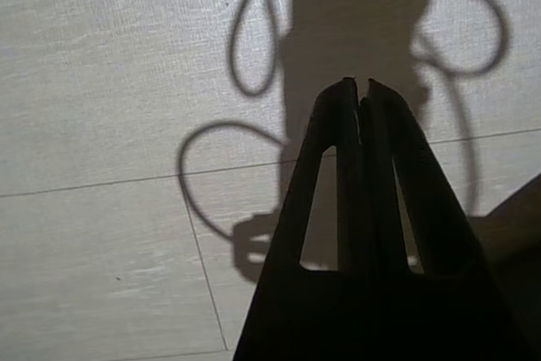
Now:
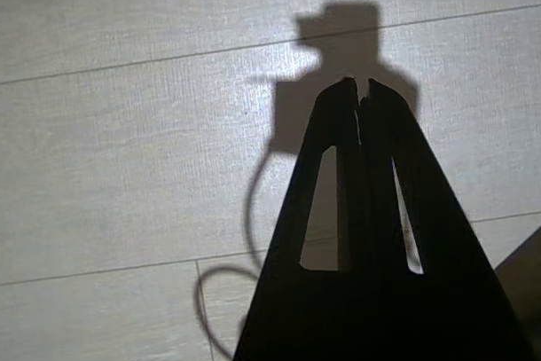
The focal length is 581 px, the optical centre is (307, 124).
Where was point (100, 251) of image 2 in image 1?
[66, 167]
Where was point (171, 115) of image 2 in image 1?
[132, 8]
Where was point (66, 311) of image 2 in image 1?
[37, 228]
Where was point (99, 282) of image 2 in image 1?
[70, 199]
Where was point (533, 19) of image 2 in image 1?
out of view
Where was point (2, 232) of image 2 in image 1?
out of view
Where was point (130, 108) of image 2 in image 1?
out of view
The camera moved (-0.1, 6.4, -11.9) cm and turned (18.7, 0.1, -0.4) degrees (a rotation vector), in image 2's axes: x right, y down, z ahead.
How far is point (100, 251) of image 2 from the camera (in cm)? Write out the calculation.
In image 1: (66, 167)
Lens distortion: small
Without the rotation = (66, 167) rotated by (-18.7, -0.1, 0.4) degrees = (44, 368)
Shift in y = 368 - 251 = 117 px
Pixels from centre = 368 - 124 = 244 px
Depth = (focal length * move down - pixels from centre * move ahead) / shift = (581 * 6.4 - 244 * (-11.9)) / 117 = (3718.4 - (-2903.6)) / 117 = 6622 / 117 = 56.6 cm
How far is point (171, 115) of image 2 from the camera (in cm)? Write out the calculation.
In image 1: (132, 8)
Lens distortion: small
Without the rotation = (132, 8) rotated by (-18.7, -0.1, 0.4) degrees = (133, 198)
Shift in y = 198 - 115 = 83 px
Pixels from centre = 198 - 124 = 74 px
Depth = (focal length * move down - pixels from centre * move ahead) / shift = (581 * 6.4 - 74 * (-11.9)) / 83 = (3718.4 - (-880.6)) / 83 = 4599 / 83 = 55.4 cm
